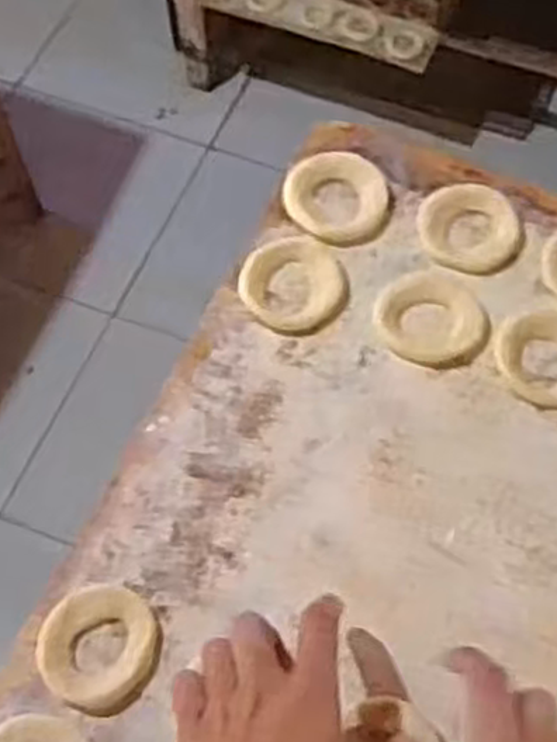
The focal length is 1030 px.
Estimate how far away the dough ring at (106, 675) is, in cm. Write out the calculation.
Edge pixels: (98, 585), (98, 717)
Actual span: about 7.3 cm
Span in the image = 717 - 585 = 132 px
Depth = focal length * actual span / span in the image = 1030 * 7.3 / 132 = 57.0 cm
